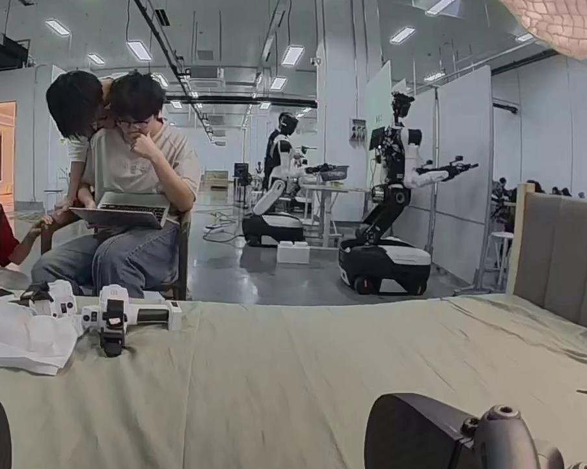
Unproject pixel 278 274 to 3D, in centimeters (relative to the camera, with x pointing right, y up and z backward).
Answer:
(-12.6, -34.8, -319.5)

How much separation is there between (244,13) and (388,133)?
540.3cm

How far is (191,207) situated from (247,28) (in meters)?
6.727

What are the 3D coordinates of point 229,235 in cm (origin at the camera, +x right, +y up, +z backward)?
(-81.5, -1.8, -467.8)

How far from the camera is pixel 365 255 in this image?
274.1cm

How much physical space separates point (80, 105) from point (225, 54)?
23.621ft

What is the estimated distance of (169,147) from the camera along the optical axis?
1.475 m

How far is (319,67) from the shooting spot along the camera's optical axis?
6.049m

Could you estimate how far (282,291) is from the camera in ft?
9.098

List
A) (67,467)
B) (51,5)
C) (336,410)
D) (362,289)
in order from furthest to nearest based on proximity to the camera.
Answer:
1. (51,5)
2. (362,289)
3. (336,410)
4. (67,467)

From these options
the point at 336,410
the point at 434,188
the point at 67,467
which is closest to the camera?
the point at 67,467

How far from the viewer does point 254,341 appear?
80.1 cm

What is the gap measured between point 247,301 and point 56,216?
4.923ft

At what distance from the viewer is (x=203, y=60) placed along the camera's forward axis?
7.459 metres

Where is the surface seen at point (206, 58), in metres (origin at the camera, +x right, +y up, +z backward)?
(-1.763, 3.932, -7.461)

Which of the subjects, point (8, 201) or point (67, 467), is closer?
point (67, 467)

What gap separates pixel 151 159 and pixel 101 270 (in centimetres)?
50.4

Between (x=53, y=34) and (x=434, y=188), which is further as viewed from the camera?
(x=53, y=34)

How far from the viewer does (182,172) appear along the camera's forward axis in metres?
1.491

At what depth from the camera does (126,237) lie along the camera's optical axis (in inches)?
44.14

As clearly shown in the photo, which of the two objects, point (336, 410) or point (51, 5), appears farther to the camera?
point (51, 5)

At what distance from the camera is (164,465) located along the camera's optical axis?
1.262ft

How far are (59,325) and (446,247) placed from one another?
337.7cm
